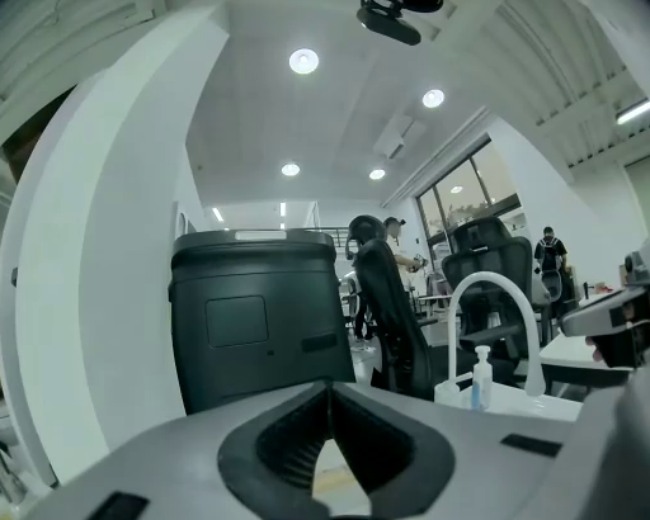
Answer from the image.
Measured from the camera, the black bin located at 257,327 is 47.0 centimeters away.
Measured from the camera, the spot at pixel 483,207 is 441.9 centimeters away.
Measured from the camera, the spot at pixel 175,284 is 45.6 centimeters away.
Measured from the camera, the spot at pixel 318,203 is 678.8 centimeters away.
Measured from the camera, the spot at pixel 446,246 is 570.4 centimeters away.
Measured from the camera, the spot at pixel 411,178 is 602.0 centimeters away.
